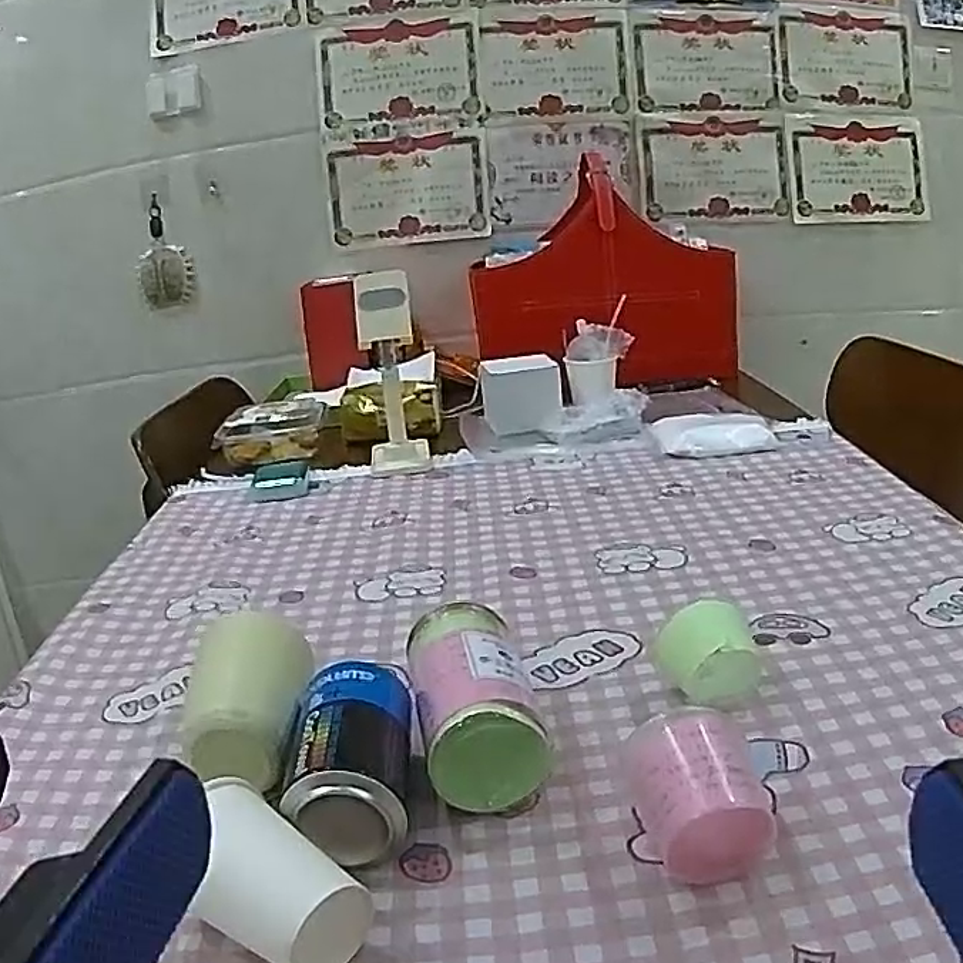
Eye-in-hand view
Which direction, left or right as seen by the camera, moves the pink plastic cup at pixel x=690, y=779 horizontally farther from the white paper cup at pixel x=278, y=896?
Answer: right
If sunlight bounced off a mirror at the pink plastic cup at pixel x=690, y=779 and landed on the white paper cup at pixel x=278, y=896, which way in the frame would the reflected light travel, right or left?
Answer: left
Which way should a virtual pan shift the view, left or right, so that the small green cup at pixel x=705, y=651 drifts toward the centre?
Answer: right
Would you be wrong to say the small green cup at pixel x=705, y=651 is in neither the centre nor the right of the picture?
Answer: yes
